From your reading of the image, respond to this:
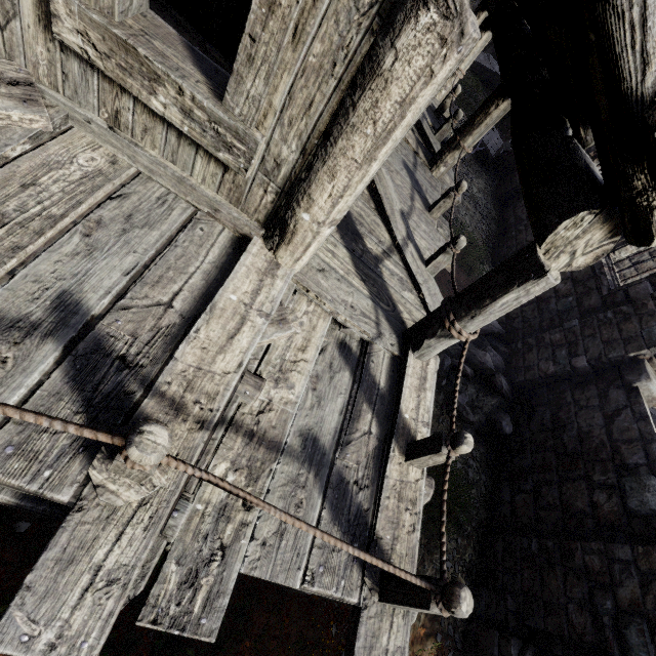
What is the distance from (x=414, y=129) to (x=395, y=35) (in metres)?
6.32

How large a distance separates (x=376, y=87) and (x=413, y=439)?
307 centimetres

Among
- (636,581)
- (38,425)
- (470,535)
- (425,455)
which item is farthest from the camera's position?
(470,535)

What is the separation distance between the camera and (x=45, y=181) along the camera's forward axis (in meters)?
2.30

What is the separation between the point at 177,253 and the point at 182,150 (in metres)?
0.82

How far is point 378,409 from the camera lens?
3.50 meters

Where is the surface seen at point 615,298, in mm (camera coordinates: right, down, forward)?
(6810, -692, 7770)

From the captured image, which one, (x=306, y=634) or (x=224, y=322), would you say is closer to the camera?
(x=224, y=322)

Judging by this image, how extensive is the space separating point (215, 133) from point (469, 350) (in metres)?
7.43

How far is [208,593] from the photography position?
212cm

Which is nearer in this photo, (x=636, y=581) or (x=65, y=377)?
(x=65, y=377)

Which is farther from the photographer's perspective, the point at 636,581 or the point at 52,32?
the point at 636,581

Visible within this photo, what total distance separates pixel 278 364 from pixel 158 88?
2.22m

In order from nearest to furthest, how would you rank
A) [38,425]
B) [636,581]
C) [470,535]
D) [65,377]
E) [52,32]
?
[38,425] → [65,377] → [52,32] → [636,581] → [470,535]

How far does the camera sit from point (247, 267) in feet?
9.43

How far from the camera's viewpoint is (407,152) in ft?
20.6

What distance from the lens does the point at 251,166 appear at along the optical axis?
245 centimetres

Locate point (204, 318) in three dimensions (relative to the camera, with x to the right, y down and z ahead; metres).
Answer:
(-0.95, -0.08, 2.53)

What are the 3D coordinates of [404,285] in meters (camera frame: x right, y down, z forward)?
(1.08, -0.60, 4.62)

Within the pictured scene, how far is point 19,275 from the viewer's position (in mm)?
2037

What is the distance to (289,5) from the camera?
1.75m

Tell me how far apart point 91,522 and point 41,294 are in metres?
1.40

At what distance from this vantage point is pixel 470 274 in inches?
417
